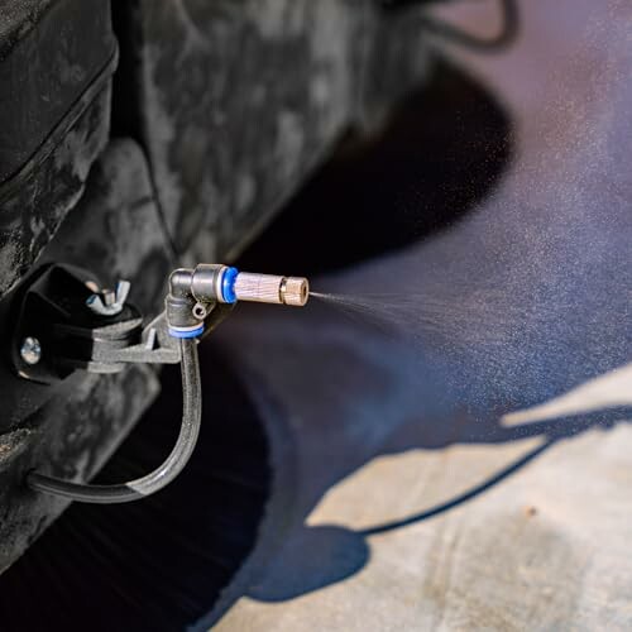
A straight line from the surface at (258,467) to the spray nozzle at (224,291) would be 21.3cm long.
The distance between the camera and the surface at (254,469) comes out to 69.6cm.
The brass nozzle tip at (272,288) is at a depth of 50.3cm.
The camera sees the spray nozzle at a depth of 50.4cm.
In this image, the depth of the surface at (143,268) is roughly 60.9cm.
